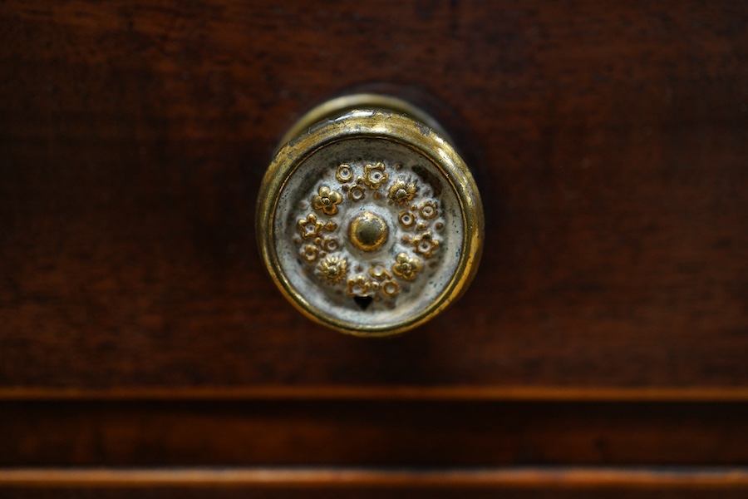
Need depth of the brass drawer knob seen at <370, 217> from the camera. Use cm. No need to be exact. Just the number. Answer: 14
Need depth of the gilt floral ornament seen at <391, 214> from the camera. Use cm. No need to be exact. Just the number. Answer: 14
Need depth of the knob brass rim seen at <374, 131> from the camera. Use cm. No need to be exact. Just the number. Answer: 13
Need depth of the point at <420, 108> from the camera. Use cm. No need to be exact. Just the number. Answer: 15
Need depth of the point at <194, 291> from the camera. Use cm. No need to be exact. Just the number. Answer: 16
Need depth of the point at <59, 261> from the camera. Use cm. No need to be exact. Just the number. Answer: 16
